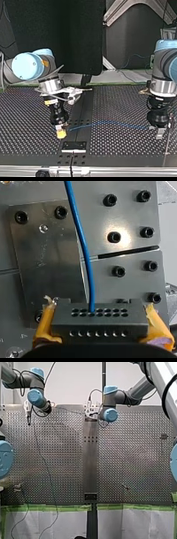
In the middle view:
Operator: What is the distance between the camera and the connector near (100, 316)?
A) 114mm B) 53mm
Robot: A)
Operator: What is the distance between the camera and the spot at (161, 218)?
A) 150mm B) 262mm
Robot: B)
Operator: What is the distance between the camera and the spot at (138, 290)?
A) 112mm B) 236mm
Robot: B)
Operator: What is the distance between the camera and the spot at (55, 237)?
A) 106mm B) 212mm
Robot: B)
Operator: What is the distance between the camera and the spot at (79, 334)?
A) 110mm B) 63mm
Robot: A)
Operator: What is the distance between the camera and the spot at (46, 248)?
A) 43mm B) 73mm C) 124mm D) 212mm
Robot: D)
